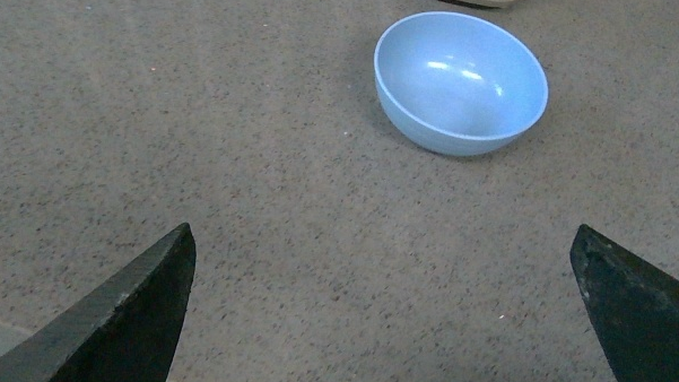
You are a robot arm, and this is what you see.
Which way is the blue bowl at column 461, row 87 from the fingertips, left or right, and how far? Round it. Spell it out.
Ten centimetres right
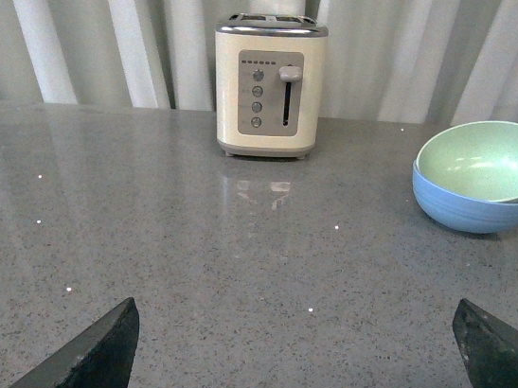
Which way is the blue bowl at column 462, row 213 from the fingertips, left or right, and how far? Round it. Spell it out.
Twenty centimetres right
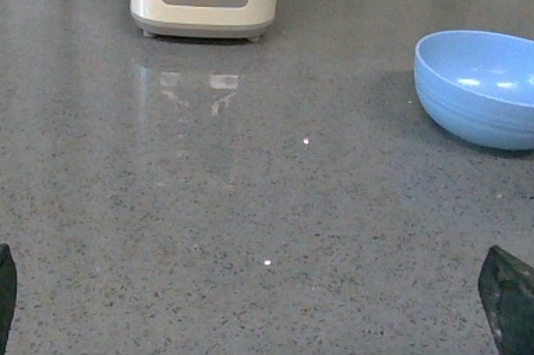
Which way is the blue bowl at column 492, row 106 from the fingertips, left or right, and how far? Round it. Spell it out.
Nineteen centimetres right
